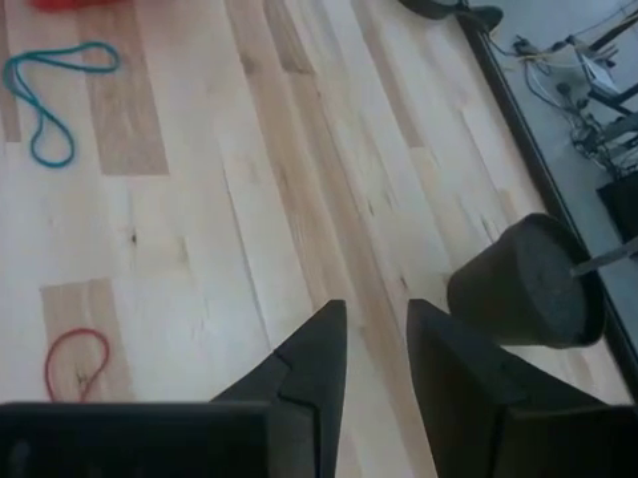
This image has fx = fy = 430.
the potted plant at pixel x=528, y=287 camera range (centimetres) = 34.6
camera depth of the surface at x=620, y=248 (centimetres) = 32.2
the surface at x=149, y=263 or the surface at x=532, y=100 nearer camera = surface at x=149, y=263
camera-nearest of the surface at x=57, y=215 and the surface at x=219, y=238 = surface at x=57, y=215
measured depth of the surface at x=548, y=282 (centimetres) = 37.0
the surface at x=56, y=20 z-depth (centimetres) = 33.5
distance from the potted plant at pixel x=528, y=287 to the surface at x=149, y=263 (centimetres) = 29.2
